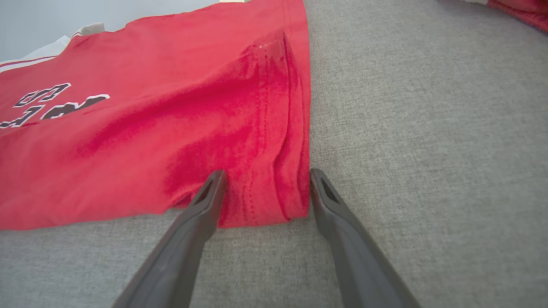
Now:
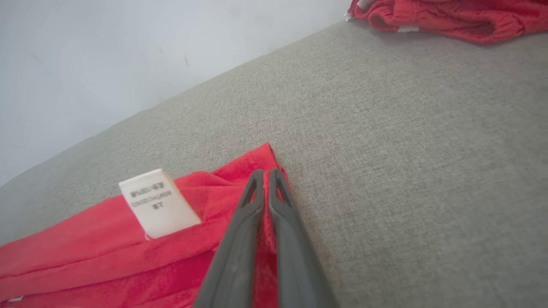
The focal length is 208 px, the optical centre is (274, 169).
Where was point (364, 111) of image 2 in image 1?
[420, 91]
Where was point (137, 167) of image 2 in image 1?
hidden
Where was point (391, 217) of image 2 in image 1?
[448, 236]
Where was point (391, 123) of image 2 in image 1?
[453, 115]
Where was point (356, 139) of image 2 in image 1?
[409, 127]
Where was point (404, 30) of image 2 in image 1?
[469, 0]
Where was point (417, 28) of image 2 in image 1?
[485, 1]
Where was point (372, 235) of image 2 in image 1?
[423, 255]
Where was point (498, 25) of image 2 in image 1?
out of view
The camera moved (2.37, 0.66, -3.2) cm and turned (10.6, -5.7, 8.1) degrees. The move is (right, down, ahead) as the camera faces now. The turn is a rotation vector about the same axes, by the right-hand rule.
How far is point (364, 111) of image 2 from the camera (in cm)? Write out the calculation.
Same point in image 1: (420, 91)
Lens distortion: small
Corrected for the turn = (420, 91) rotated by (-10.6, 5.7, -8.1) degrees = (432, 107)
Shift in x = 432 - 364 = 68 px
Pixels from centre = 432 - 274 = 158 px
Depth = (focal length * move right - pixels from centre * move ahead) / shift = (208 * 2.37 - 158 * (-3.2)) / 68 = (492.96 - (-505.6)) / 68 = 998.56 / 68 = 14.7 cm
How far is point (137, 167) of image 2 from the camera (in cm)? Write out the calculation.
Same point in image 1: hidden, so can't triangulate
Depth by eye: about 21.0 cm
